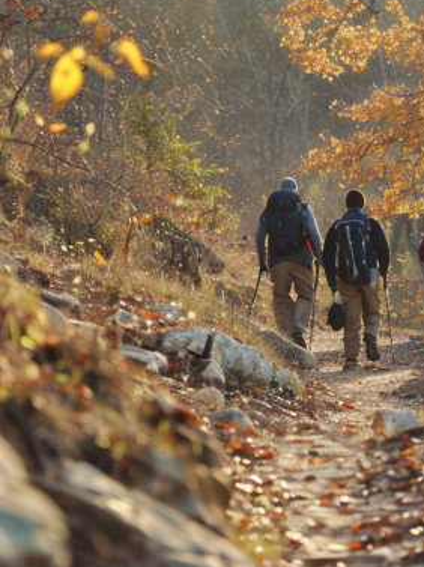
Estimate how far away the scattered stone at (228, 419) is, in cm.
1475.0
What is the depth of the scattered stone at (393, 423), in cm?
1543.7
